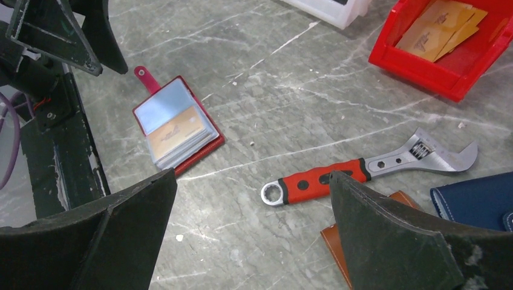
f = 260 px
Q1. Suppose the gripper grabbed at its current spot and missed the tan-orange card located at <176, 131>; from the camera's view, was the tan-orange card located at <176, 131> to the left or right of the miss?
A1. left

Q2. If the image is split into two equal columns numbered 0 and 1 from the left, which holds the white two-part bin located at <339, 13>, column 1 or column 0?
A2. column 1

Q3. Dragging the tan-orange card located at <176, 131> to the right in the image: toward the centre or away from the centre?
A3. toward the centre

